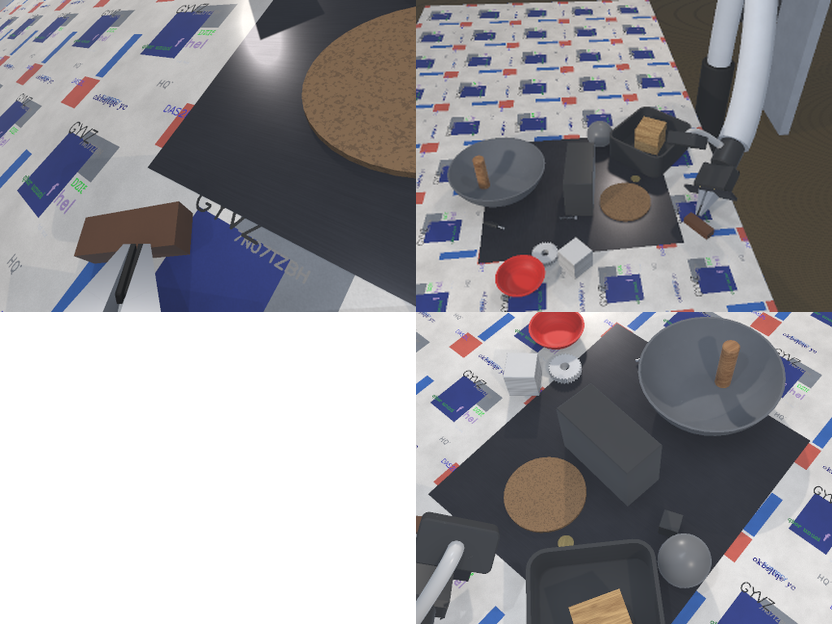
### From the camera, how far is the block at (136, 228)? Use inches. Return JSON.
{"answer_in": 4.9}

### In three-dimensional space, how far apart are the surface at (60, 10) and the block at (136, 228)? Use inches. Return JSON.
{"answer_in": 19.9}

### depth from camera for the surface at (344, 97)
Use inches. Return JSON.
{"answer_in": 5.1}

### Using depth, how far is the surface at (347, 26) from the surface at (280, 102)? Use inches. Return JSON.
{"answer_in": 2.5}

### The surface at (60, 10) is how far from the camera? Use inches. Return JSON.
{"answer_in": 18.9}

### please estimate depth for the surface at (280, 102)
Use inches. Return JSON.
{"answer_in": 5.9}

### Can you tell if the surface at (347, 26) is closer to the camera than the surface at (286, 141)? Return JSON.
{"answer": false}

